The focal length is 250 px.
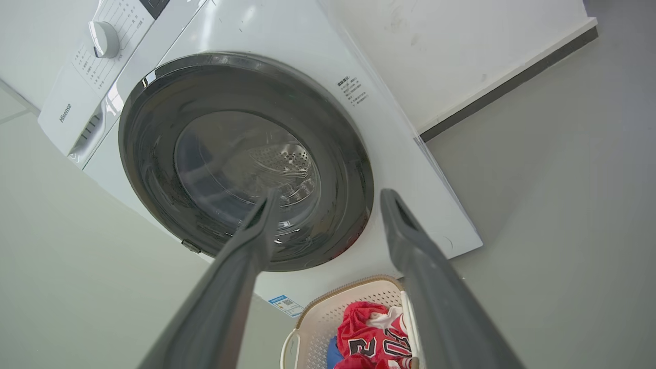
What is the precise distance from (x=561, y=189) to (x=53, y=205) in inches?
68.74

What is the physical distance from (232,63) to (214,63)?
2.5 cm

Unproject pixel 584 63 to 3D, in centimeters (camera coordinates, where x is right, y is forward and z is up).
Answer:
(83.5, 76.7, 38.4)

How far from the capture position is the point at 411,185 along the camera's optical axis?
1.608 ft

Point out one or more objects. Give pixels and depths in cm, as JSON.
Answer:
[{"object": "door", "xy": [246, 164], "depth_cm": 54.3}, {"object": "dial", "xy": [105, 38], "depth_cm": 37.5}, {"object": "basket", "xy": [328, 313], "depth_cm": 64.2}]

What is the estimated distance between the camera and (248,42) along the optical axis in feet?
1.219

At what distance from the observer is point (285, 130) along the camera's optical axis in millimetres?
465

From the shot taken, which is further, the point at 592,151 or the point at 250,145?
the point at 592,151

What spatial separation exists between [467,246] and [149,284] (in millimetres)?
1334

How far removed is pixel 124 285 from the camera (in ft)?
3.568

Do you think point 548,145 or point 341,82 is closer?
point 341,82

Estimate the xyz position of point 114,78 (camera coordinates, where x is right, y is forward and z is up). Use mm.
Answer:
(-358, 419, 178)

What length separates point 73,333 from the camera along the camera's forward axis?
3.023 ft

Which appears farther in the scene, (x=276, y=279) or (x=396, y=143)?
(x=276, y=279)

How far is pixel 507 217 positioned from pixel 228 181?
0.674 metres

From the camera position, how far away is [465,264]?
60.5cm

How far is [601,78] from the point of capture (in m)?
0.686

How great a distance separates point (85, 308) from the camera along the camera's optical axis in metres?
0.962
